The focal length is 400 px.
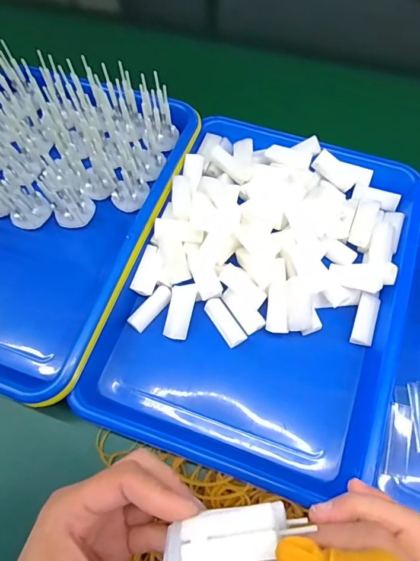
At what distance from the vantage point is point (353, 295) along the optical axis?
1.160 ft

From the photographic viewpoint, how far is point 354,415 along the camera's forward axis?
12.80 inches

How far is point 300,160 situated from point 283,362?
20.5cm

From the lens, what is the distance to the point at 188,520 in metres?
0.19

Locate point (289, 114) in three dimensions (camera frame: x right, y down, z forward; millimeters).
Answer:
(333, -696, 1678)

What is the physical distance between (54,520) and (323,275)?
26.7 cm

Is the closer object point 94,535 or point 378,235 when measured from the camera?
point 94,535

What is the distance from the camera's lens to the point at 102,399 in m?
0.32

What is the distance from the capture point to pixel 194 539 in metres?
0.18

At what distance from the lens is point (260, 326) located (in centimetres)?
35.2

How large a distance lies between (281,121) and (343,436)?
1617 mm

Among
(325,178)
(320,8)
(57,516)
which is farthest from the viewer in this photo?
(320,8)

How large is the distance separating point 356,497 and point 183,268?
236 mm

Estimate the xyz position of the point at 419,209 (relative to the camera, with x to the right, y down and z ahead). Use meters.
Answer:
(0.201, -0.068, 0.380)

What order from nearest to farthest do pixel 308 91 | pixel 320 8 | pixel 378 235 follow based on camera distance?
pixel 378 235 → pixel 320 8 → pixel 308 91

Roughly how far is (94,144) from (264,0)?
52.55 inches

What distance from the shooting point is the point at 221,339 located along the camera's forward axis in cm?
35.1

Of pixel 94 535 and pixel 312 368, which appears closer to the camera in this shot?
pixel 94 535

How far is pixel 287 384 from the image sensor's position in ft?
1.11

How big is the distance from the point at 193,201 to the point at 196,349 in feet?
0.46

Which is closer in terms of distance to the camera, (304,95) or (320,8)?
(320,8)

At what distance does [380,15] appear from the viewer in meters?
1.50

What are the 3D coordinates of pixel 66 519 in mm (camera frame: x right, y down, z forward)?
(-74, 123, 201)
